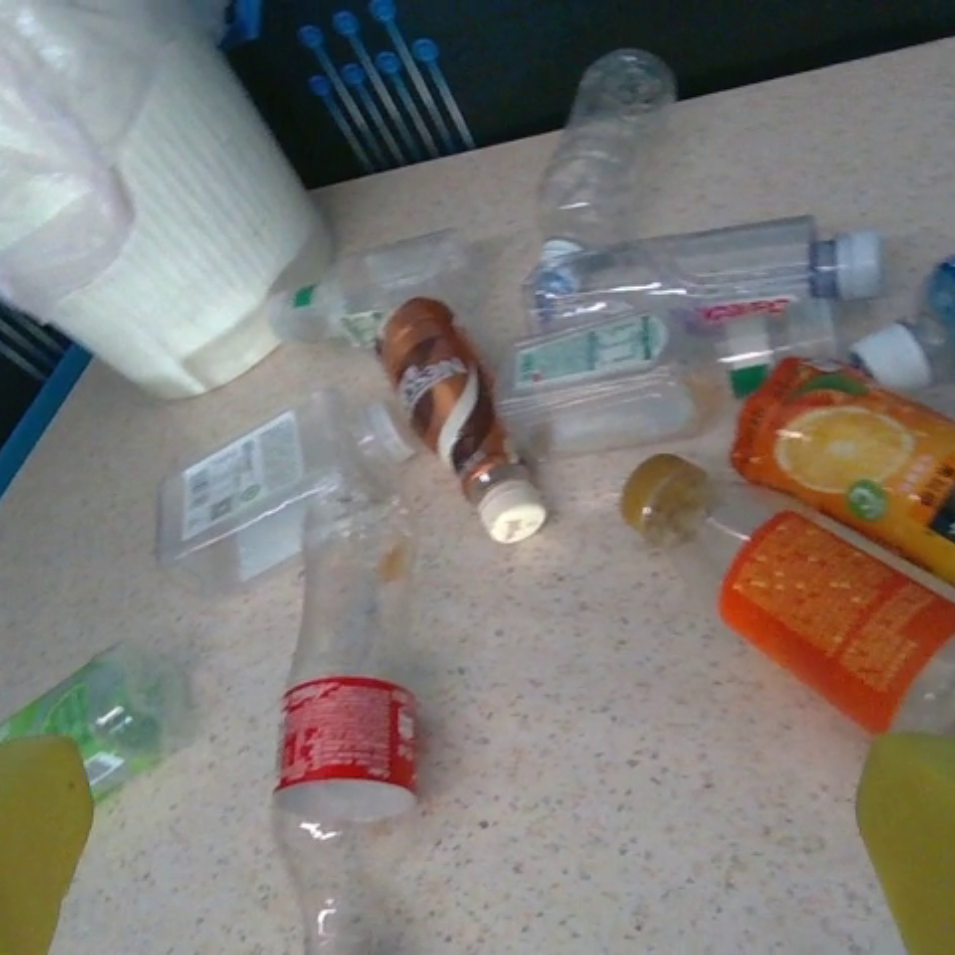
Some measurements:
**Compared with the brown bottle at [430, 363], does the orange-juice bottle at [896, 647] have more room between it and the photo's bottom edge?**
no

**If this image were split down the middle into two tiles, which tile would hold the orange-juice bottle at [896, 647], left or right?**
right

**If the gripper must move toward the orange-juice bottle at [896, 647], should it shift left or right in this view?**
right

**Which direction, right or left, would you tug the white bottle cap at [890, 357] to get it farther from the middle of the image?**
right

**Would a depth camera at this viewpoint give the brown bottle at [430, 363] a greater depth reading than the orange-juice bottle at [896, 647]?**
yes

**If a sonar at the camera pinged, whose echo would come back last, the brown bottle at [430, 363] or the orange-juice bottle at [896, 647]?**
the brown bottle

